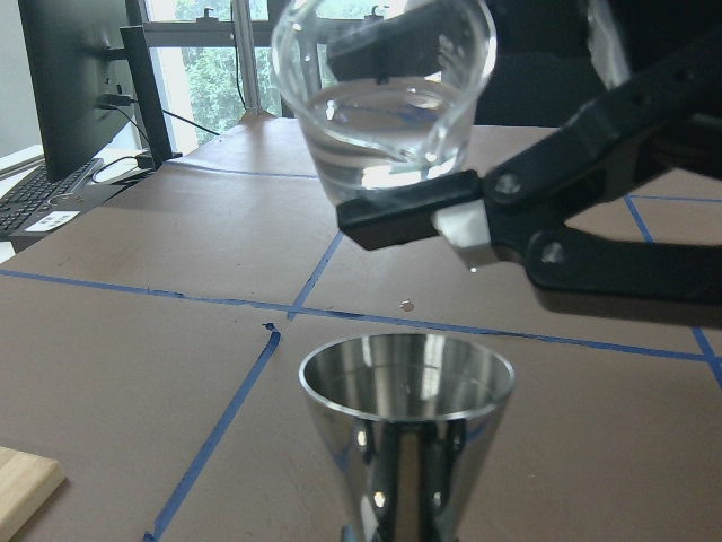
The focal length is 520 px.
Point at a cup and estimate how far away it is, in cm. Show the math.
Pixel: (381, 87)
Endpoints: (287, 102), (475, 102)
Size in the image = 475 − 287 = 188 px
Real size ≈ 5.2 cm
Distance from the camera = focal length × real size ÷ size in the image = 520 × 5.2 ÷ 188 = 14.4 cm
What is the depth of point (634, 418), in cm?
41.4
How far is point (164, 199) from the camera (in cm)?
84.1
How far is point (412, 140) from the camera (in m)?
0.141
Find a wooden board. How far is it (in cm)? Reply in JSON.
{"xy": [31, 477], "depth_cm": 35.5}
